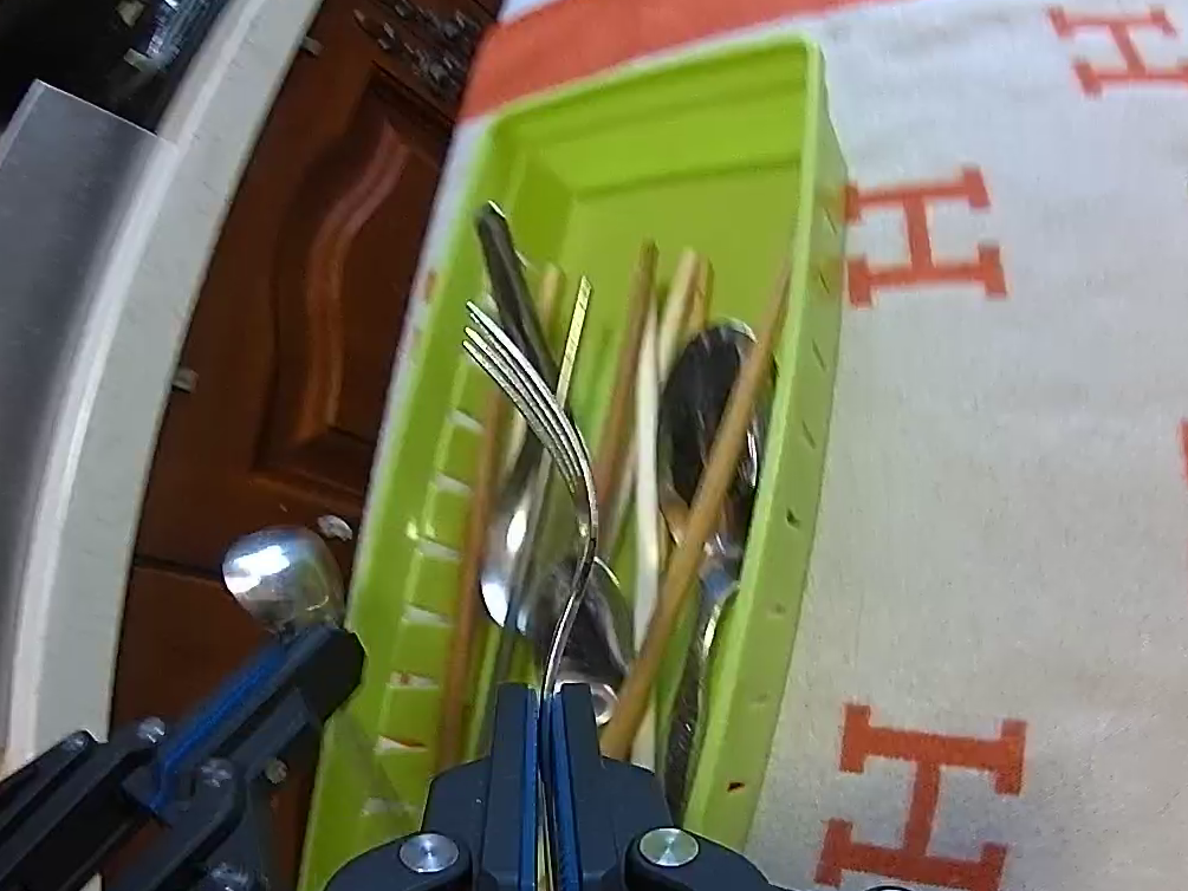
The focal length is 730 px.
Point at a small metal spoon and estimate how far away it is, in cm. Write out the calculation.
Pixel: (280, 574)
Edge pixels: (273, 528), (290, 632)
Apparent size = √((290 - 273)² + (632 - 528)²) = 105 px
Actual size ≈ 2.5 cm
Distance = focal length · actual size / apparent size = 730 · 2.5 / 105 = 17.4 cm
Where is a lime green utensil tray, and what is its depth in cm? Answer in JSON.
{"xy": [789, 76], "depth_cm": 16.4}
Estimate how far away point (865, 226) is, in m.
0.182
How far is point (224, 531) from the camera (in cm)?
35.6
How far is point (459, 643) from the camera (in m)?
0.224
